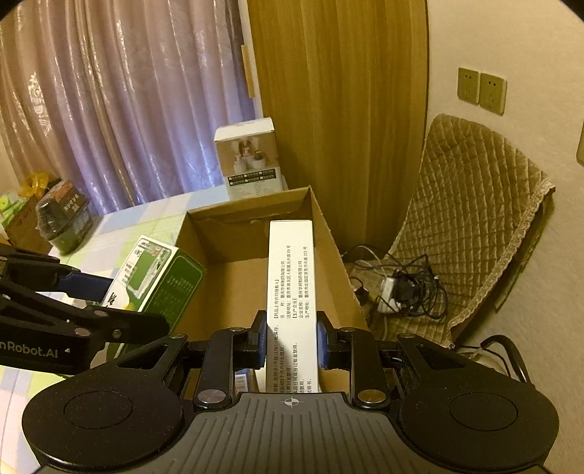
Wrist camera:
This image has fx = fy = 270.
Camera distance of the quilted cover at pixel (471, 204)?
0.539m

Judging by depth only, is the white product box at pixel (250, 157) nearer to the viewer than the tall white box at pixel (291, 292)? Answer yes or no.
no

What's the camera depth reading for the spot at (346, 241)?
0.990m

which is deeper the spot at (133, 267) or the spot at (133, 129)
the spot at (133, 129)

